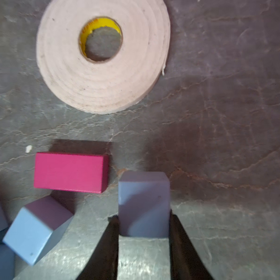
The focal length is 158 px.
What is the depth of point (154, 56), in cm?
13.4
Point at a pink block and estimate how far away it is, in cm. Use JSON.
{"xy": [70, 172], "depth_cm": 13.0}
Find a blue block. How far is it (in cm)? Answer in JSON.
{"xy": [144, 191], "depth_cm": 9.0}
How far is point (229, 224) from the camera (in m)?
0.128
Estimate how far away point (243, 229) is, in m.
0.127
